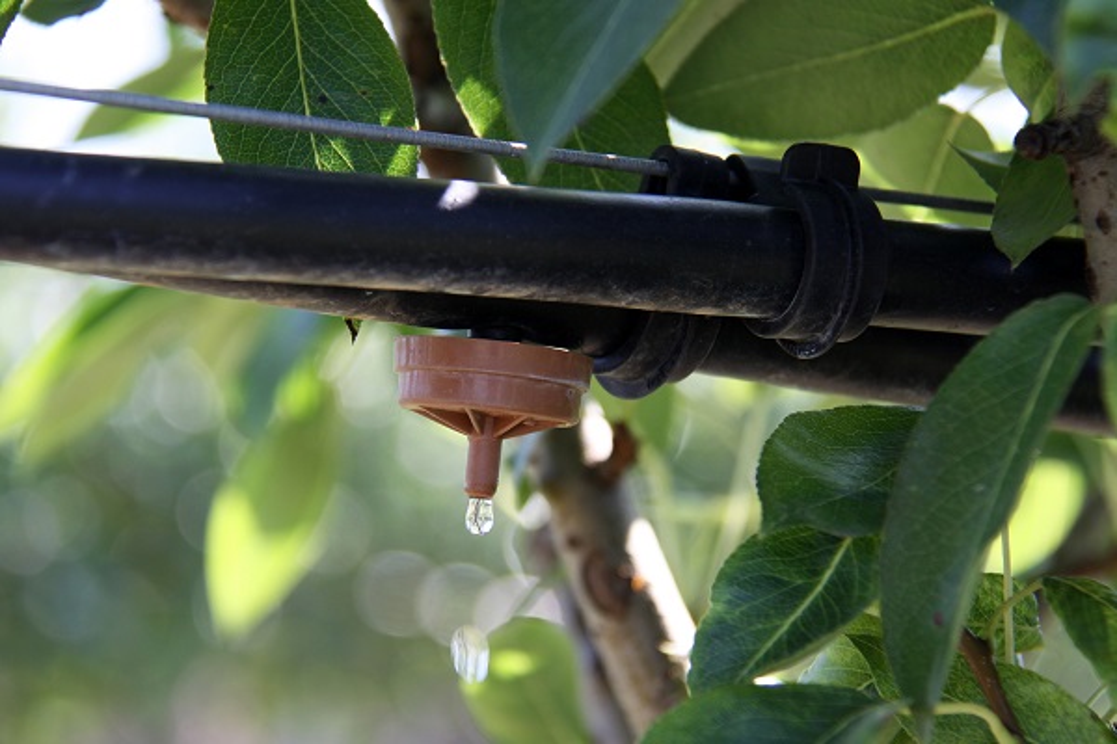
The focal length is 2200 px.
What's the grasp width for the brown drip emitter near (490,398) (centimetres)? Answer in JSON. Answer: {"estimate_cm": 2.9}
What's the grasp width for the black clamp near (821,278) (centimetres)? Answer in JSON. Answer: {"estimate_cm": 3.8}
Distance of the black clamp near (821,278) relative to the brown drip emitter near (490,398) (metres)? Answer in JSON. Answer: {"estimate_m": 0.053}
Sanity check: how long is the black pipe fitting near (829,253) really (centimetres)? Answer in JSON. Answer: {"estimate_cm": 3.1}
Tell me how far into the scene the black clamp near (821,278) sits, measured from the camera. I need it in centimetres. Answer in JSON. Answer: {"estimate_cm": 31.6}
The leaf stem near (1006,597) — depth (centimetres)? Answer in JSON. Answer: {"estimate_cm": 35.6}
